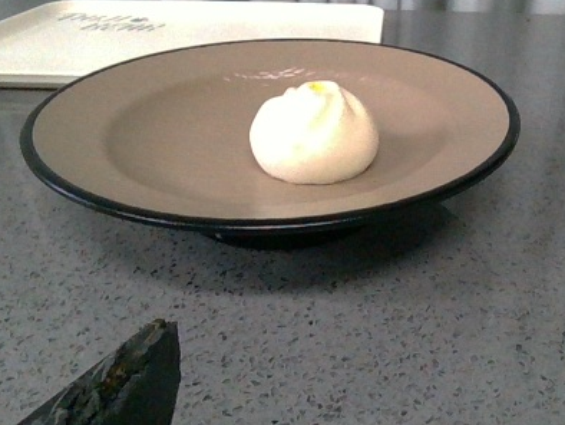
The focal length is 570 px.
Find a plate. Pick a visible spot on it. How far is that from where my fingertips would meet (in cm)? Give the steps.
Where the fingertips would meet: at (395, 337), depth ≈ 10.0 cm
Plate: at (141, 141), depth ≈ 27.9 cm
Ahead = object depth - fingertip depth = 27.9 - 10.0 = 17.9 cm
Right of the fingertips ≈ -11.0 cm
Down from the fingertips ≈ -5.6 cm
Straight-line distance = √(ahead² + right² + down²) = √(17.9² + (-11.0)² + (-5.6)²) = 21.7 cm
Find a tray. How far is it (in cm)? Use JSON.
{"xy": [55, 43], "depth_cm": 53.0}
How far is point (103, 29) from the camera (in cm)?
57.9
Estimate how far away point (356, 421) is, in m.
0.172
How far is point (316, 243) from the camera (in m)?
0.252
